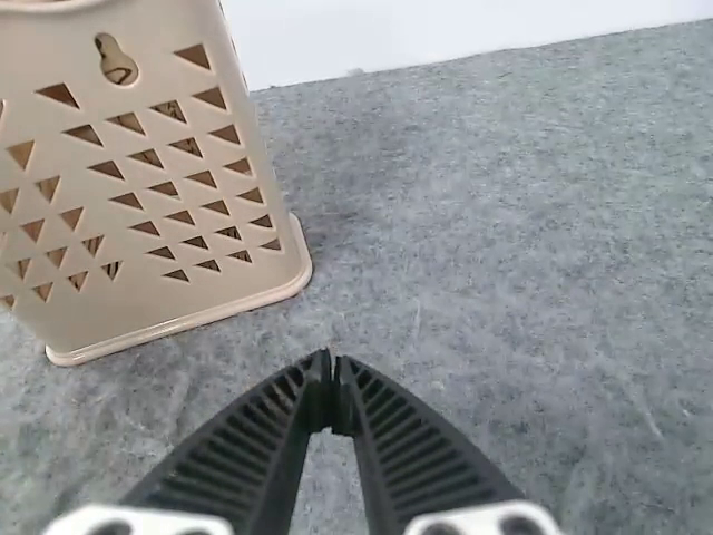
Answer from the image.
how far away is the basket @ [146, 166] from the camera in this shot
20.2 cm.
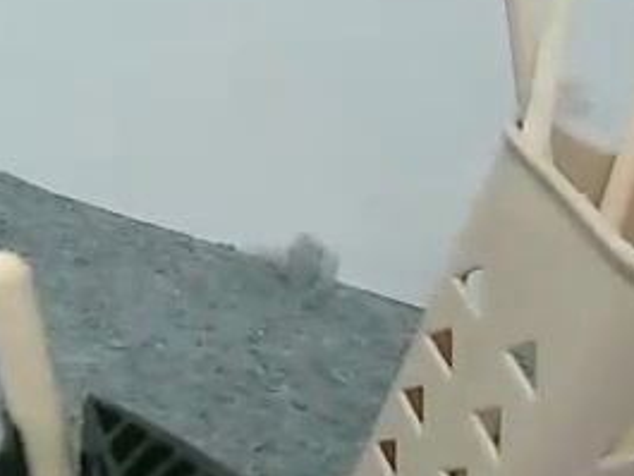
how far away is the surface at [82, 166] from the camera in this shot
48.7 cm.
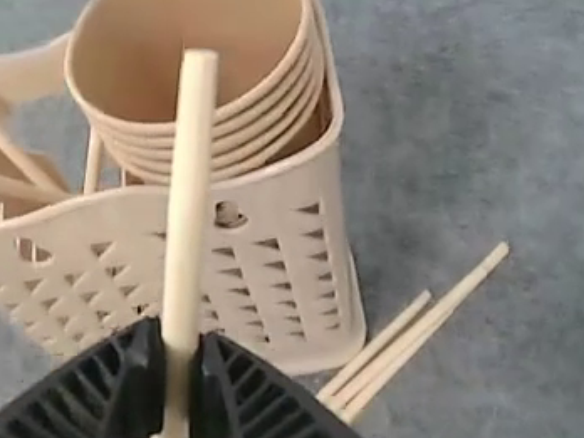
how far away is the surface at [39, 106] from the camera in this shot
47.0 cm.
